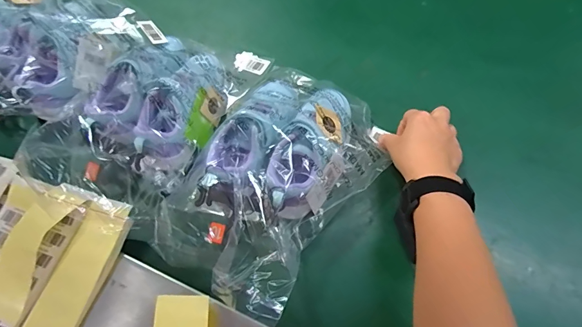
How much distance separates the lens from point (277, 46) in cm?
60.7

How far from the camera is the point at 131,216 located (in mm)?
421

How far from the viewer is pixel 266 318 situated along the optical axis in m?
0.332

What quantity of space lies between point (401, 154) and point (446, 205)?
0.099 m

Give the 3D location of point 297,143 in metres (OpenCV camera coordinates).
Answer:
(0.008, -0.024, 0.444)

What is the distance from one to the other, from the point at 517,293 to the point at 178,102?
1.508 ft

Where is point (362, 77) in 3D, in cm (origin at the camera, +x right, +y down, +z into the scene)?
(11.3, -13.5, 57.7)

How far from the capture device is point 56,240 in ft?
1.400

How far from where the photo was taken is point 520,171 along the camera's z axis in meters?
0.490

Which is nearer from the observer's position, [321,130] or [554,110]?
[321,130]

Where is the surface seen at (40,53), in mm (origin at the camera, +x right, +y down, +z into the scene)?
(-349, -153, 512)

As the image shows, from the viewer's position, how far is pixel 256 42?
609 millimetres

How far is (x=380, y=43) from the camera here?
0.587 meters

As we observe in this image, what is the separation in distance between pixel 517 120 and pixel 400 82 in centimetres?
16.9

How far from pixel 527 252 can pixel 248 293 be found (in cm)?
33.7

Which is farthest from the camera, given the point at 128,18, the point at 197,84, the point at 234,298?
the point at 128,18

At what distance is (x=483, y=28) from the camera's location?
58.8 cm

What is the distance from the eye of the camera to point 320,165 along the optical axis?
435mm

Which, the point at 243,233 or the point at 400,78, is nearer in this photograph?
the point at 243,233

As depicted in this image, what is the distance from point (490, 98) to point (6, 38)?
72.0 cm

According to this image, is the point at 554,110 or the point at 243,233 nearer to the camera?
the point at 243,233

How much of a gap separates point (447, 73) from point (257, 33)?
12.21 inches

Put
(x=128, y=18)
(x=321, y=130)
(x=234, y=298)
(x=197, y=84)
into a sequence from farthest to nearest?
(x=128, y=18) > (x=197, y=84) > (x=321, y=130) > (x=234, y=298)
